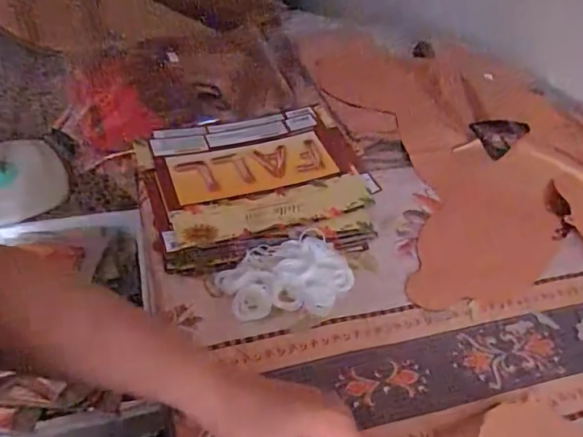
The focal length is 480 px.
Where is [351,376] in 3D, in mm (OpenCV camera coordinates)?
(49, 128, 384)

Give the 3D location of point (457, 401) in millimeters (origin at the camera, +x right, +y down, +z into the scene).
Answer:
(132, 145, 373)

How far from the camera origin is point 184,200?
45.9 cm

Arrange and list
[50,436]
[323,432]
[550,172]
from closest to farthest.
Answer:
[323,432]
[550,172]
[50,436]

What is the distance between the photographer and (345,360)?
0.393 m

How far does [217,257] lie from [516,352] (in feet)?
0.905

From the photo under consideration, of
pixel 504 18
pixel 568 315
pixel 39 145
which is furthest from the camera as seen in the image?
pixel 39 145

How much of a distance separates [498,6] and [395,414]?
53.6 cm

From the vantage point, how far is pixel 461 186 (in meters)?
0.544

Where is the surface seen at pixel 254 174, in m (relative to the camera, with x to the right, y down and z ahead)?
(-0.039, -0.046, 0.497)

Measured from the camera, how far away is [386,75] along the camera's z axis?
65.0 centimetres

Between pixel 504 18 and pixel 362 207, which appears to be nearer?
pixel 362 207

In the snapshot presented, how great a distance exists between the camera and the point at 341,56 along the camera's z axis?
2.206ft

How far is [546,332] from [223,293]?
0.293m

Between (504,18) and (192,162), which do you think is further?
(504,18)

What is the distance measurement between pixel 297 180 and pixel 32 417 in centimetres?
61.0

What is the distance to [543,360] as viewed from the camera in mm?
404

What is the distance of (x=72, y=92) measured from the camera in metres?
1.446

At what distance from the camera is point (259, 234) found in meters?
0.445

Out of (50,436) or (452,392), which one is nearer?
(452,392)

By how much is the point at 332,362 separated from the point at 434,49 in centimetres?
48.7

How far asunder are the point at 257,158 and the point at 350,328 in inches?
8.19

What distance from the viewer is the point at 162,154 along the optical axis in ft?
1.652
